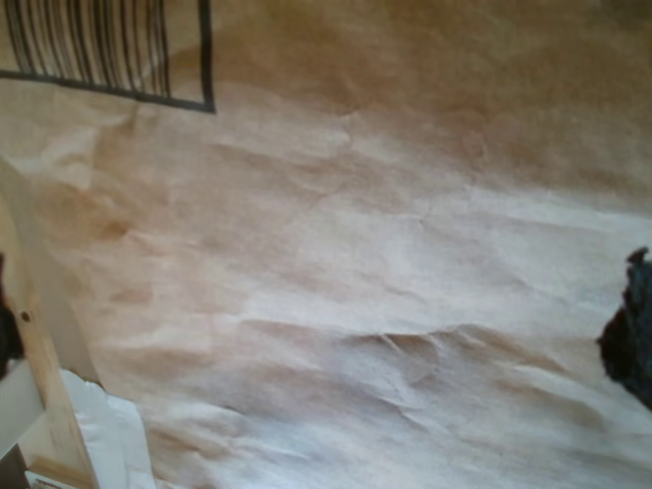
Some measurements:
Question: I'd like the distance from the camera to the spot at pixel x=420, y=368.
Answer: 24.0 centimetres

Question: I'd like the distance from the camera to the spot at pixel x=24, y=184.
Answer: 24.0 centimetres

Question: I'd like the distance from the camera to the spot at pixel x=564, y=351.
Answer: 21.1 centimetres

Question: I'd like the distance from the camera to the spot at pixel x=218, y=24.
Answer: 16.3 centimetres

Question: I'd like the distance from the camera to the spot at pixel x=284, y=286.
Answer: 23.0 centimetres

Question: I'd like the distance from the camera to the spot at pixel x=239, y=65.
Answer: 16.9 centimetres

